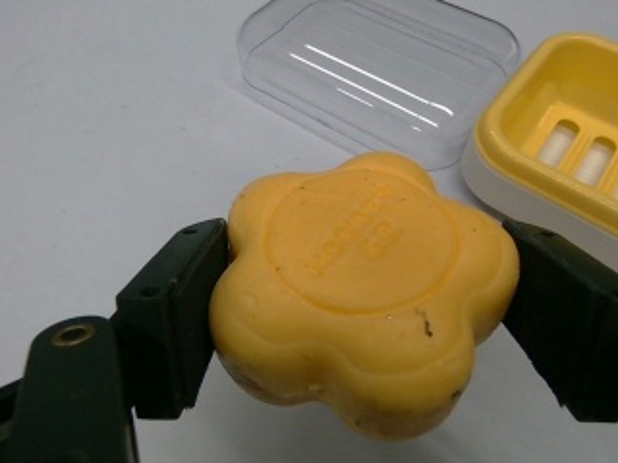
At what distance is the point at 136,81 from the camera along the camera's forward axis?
0.226 m

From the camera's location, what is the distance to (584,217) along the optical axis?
14.1cm

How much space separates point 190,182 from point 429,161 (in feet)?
0.361

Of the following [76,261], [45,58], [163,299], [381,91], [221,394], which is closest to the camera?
[163,299]

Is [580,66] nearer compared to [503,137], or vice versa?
[503,137]

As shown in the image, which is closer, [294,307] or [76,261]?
[294,307]

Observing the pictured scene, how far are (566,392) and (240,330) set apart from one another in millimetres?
59

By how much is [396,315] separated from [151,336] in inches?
1.58

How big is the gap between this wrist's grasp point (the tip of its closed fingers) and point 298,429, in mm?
65

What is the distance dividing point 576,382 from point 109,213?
0.178m

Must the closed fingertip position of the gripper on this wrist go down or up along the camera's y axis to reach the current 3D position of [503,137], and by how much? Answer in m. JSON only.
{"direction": "up", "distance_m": 0.043}

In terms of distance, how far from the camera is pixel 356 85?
22.0 centimetres

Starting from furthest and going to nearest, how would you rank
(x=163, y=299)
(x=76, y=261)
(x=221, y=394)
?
(x=76, y=261), (x=221, y=394), (x=163, y=299)

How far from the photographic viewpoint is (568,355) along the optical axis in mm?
73

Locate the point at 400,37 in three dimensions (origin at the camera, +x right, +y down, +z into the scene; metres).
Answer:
(0.053, -0.112, 0.239)

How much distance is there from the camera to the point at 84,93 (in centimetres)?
22.3

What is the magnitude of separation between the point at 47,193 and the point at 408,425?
187mm

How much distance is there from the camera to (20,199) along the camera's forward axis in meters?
0.189

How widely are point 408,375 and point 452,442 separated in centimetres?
9.0

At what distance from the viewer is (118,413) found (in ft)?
0.171

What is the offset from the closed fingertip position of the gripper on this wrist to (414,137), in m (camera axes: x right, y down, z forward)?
(0.038, -0.054, 0.088)

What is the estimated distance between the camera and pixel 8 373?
0.496ft

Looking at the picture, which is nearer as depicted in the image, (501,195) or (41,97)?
(501,195)

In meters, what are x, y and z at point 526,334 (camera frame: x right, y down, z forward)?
(0.045, 0.021, 0.085)

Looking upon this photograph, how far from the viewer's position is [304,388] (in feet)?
0.242

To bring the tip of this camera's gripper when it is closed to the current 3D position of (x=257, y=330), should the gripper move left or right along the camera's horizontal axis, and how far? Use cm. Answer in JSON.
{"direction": "left", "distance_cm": 2.2}

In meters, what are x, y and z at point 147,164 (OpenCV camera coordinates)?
(-0.075, -0.031, 0.197)
